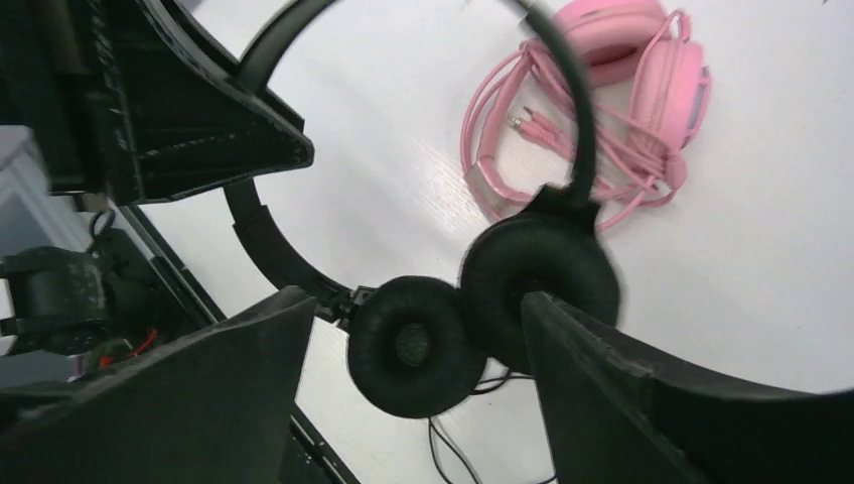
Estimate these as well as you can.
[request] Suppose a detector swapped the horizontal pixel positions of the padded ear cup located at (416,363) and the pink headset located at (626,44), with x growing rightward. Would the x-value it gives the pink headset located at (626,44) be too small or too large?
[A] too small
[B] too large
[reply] [A]
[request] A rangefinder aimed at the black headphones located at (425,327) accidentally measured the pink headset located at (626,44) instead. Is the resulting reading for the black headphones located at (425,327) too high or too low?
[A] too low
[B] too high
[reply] [B]
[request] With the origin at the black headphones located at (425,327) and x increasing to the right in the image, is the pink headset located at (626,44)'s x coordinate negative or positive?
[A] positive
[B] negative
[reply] [A]
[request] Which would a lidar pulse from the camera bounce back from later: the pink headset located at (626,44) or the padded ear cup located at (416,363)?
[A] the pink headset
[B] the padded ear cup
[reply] [A]
